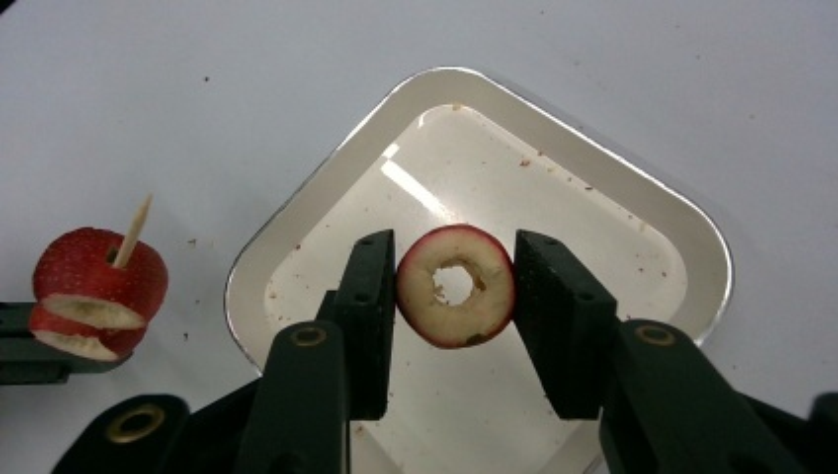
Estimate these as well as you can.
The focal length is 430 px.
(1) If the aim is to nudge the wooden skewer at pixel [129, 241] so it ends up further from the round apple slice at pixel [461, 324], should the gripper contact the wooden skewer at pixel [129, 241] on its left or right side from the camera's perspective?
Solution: Right.
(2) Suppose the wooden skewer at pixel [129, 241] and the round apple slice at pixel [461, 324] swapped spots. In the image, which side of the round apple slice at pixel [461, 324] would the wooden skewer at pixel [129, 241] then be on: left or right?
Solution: Right.
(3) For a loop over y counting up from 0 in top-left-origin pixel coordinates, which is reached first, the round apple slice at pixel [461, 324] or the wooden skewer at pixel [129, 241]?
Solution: The wooden skewer.
